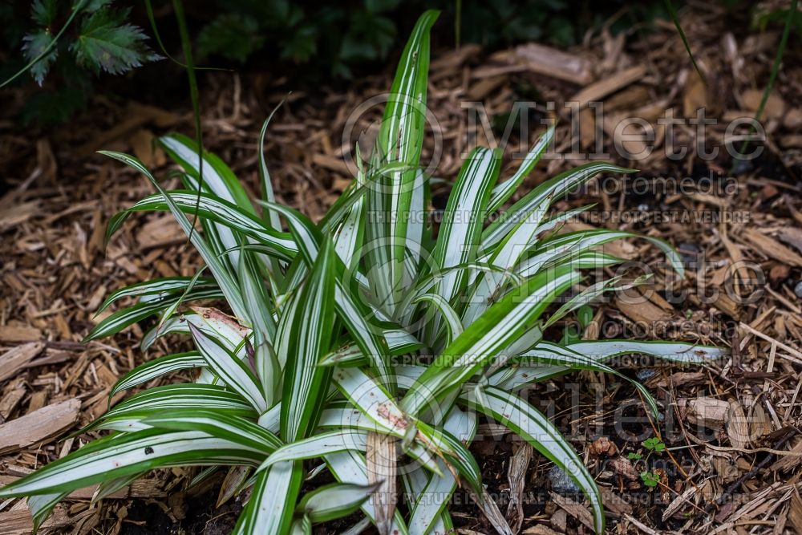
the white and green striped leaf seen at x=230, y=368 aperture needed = 15 millimeters
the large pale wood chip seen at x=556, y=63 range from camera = 817 millimeters
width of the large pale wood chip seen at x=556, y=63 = 25 millimeters
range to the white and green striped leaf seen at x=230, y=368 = 540 millimeters
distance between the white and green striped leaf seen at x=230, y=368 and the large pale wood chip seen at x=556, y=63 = 428 millimeters
